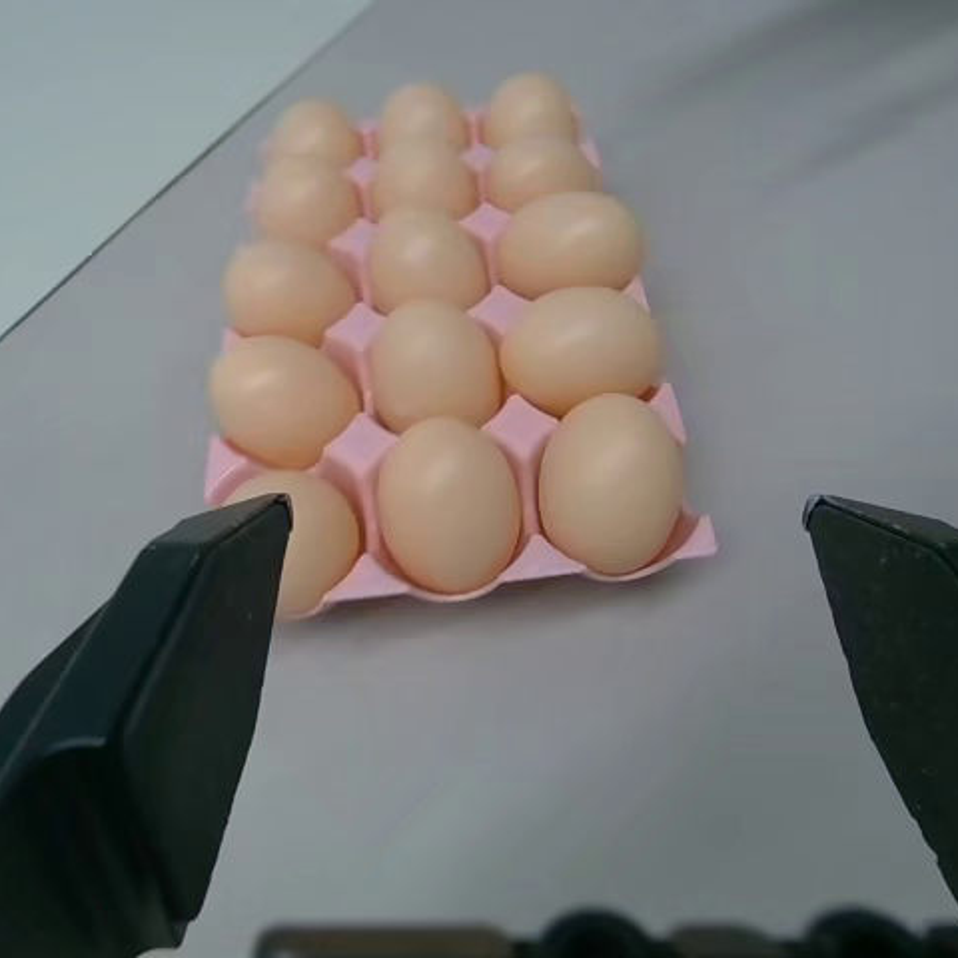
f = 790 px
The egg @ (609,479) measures 38 mm across.
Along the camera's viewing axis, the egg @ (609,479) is 199 mm out.
